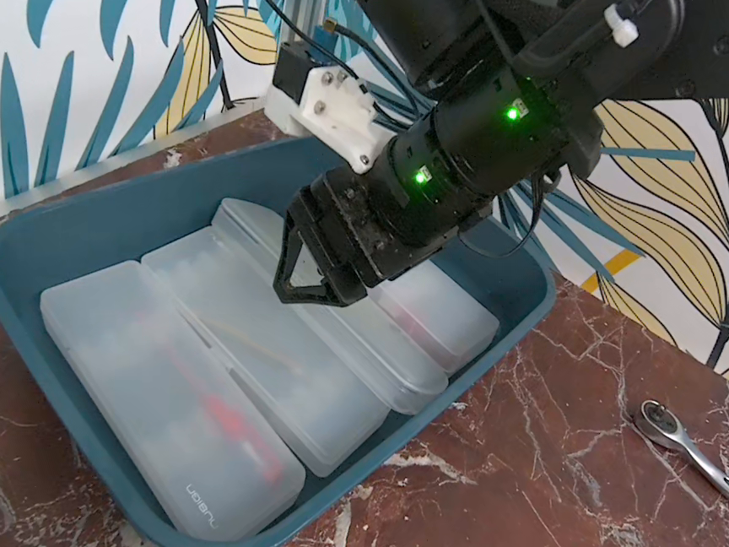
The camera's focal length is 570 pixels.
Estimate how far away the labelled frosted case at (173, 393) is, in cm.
31.9
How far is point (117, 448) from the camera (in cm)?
31.8
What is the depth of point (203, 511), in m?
0.299
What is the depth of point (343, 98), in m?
0.345
